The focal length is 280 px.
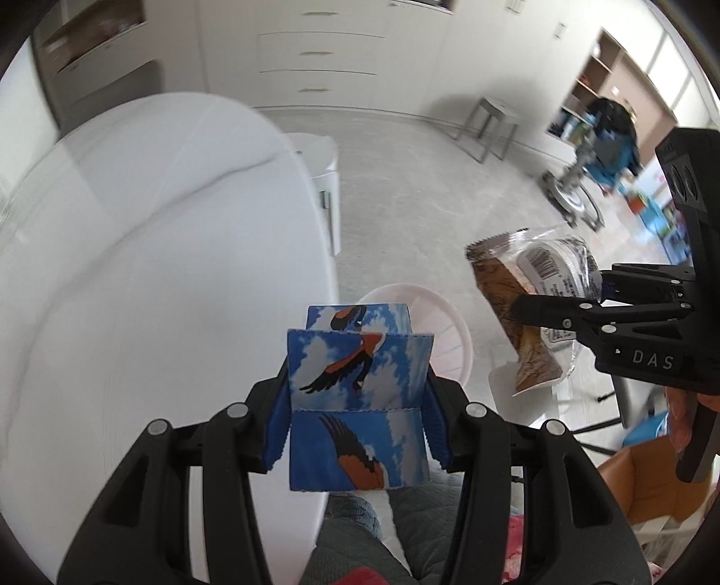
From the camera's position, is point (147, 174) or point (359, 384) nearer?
point (359, 384)

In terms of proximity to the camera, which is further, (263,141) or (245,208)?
(263,141)

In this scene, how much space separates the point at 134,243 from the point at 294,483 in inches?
13.33

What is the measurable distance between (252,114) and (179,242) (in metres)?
0.289

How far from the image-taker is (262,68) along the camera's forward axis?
52.32 inches

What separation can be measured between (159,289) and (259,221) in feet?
0.446

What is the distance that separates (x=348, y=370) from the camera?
90 mm

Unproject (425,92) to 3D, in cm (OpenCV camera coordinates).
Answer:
(51.7, -146.0, 157.7)

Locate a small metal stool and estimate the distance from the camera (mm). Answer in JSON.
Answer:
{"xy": [500, 110], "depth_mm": 1318}

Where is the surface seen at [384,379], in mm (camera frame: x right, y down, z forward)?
(11, 30, 92)

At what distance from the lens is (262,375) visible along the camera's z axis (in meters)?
0.225

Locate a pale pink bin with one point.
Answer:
[437, 328]

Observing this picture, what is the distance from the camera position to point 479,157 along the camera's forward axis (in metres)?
1.694

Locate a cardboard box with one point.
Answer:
(648, 495)

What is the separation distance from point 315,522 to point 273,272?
9.46 inches

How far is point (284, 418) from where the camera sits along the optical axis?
0.083m

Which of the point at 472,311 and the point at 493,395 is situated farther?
the point at 472,311

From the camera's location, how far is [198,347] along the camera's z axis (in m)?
0.226

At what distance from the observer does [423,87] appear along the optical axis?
1.543 m

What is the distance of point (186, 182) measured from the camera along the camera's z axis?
0.310 m
